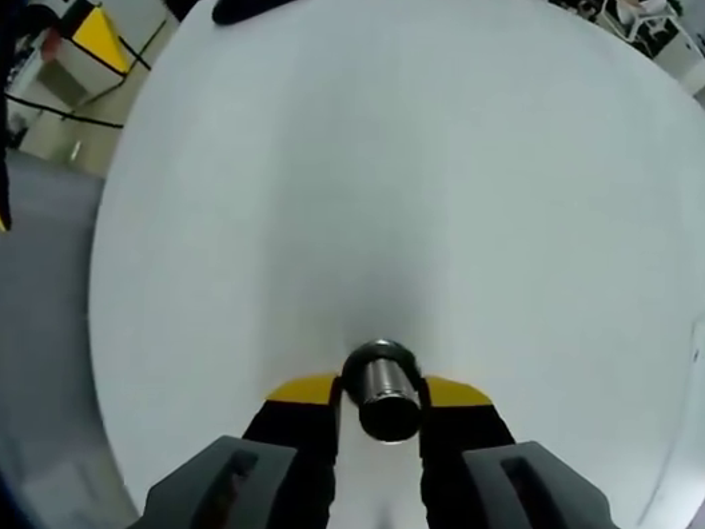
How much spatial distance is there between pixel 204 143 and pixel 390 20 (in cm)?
18.3

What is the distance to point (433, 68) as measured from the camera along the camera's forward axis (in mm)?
163

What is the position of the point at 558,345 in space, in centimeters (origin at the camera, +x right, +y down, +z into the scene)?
(12.1, 5.0, 13.1)

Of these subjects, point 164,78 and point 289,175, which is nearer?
point 289,175

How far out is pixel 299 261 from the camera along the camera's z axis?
0.479 ft

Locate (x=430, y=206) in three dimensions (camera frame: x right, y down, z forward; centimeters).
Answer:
(4.2, -3.1, 14.7)

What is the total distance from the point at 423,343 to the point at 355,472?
0.084 metres

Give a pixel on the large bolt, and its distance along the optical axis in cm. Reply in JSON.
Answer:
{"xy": [386, 402], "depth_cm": 7.4}

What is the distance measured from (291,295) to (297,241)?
2.9 cm

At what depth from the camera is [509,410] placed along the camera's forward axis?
127mm

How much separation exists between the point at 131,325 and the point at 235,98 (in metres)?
0.174

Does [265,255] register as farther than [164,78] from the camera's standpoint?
No

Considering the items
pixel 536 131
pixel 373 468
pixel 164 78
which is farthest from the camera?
pixel 164 78

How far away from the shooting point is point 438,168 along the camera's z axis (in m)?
0.151

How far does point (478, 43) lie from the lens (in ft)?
0.551

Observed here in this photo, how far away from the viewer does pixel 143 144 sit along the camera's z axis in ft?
0.550

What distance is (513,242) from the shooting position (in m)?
0.142

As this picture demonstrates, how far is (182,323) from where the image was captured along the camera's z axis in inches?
5.67
